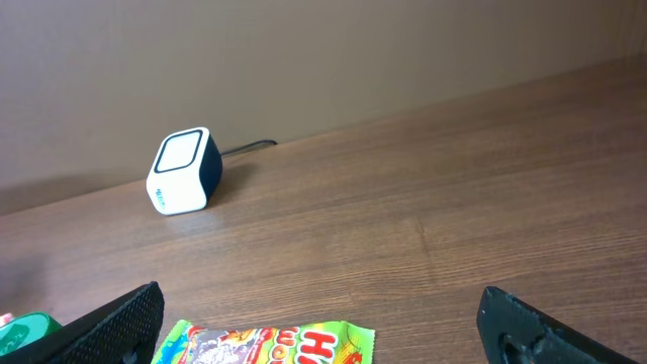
<question>which is deeper point (15,90) or point (128,272)
Options: point (15,90) | point (128,272)</question>
<answer>point (15,90)</answer>
<question>Point (455,80) is how far from the camera?
Options: 33 cm | 19 cm | 11 cm | 56 cm</question>
<answer>56 cm</answer>
<question>Give me the difference in range between point (252,193) and point (239,245), the first being farther.
Options: 6 cm | 10 cm | 15 cm</question>
<answer>10 cm</answer>
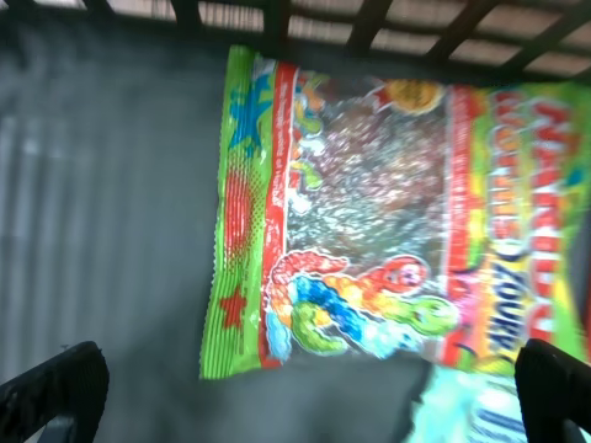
<question>Point (64,342) is how far from the camera?
Options: 39 cm | 4 cm | 9 cm | 19 cm</question>
<answer>19 cm</answer>
